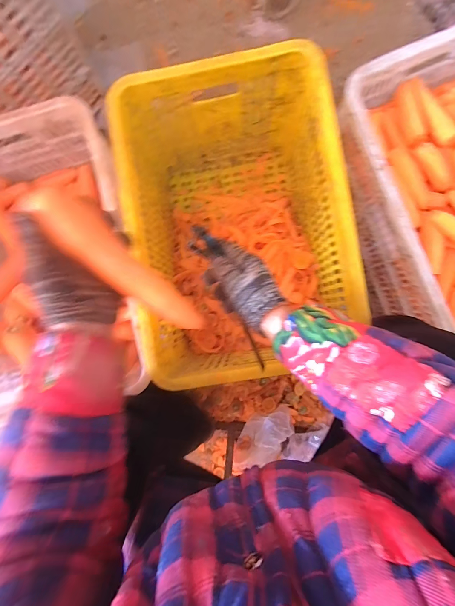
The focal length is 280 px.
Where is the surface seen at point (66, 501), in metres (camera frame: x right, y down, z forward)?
(-0.135, 0.167, 0.236)

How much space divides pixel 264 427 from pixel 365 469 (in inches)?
14.07

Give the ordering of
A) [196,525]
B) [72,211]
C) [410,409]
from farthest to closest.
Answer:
1. [72,211]
2. [410,409]
3. [196,525]

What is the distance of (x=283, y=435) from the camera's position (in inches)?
25.66

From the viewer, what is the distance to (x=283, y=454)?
25.96 inches

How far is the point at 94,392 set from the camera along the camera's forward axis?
10.37 inches

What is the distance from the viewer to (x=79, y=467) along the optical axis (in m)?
0.241

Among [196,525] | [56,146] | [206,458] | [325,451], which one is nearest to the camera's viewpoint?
[196,525]

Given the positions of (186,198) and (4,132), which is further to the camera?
(186,198)

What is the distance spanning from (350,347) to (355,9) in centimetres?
99.5

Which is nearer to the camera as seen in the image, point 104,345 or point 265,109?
point 104,345

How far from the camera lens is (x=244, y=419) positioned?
71.6cm

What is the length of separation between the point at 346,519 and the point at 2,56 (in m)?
0.831

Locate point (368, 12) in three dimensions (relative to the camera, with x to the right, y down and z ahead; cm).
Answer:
(38.1, -78.5, 76.0)

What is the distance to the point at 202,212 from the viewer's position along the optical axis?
2.411ft

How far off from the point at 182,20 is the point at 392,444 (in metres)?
1.103

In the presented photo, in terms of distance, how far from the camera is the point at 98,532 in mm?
240

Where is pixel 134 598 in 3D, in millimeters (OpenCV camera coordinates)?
(-55, 176, 167)

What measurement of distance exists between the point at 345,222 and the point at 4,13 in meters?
0.679

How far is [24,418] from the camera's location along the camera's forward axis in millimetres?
238

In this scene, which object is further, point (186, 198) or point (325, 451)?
point (186, 198)

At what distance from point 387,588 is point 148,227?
533 mm

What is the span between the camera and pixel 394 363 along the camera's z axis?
0.802 ft
